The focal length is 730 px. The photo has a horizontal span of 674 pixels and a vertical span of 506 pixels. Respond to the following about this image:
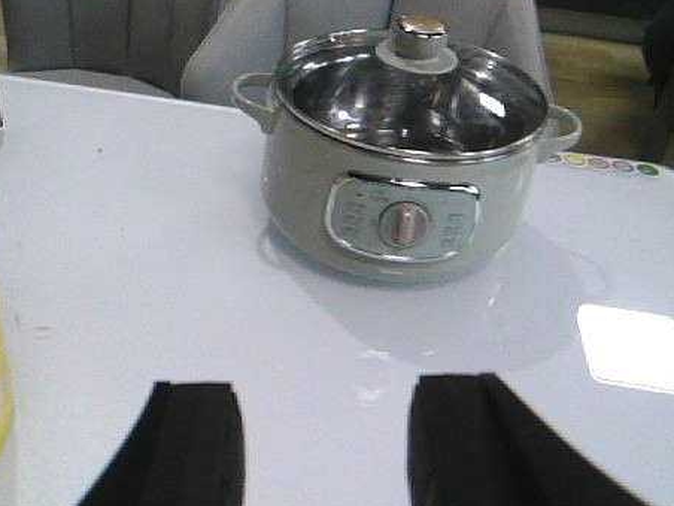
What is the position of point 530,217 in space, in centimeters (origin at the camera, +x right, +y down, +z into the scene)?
(19.9, -3.7, 76.4)

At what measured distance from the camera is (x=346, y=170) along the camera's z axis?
568mm

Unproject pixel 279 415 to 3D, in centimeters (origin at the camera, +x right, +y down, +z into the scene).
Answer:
(-4.1, 11.5, 52.3)

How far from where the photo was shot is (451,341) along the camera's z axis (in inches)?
23.93

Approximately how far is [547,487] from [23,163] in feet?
2.44

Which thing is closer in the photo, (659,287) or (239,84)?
(239,84)

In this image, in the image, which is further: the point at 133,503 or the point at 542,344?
the point at 542,344

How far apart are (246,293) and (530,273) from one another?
0.870ft

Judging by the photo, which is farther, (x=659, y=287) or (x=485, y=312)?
(x=659, y=287)

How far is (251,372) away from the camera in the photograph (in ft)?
1.81

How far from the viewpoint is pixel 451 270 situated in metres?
0.62

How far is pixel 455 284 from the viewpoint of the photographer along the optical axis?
66.6 centimetres

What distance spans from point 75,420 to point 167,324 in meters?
0.11

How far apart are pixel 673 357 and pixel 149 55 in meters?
1.19

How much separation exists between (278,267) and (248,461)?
0.677ft

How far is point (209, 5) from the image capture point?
1.31m

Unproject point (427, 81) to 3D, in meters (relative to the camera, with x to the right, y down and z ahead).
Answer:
(0.075, -0.144, 0.614)

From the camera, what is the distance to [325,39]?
0.68 metres

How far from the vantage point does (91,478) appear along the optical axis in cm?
46.7

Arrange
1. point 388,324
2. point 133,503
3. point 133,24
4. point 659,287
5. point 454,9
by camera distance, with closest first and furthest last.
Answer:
point 133,503
point 388,324
point 659,287
point 454,9
point 133,24

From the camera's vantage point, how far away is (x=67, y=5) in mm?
1479

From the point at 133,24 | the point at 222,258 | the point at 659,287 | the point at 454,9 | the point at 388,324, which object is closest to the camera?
the point at 388,324

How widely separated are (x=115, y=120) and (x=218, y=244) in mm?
252
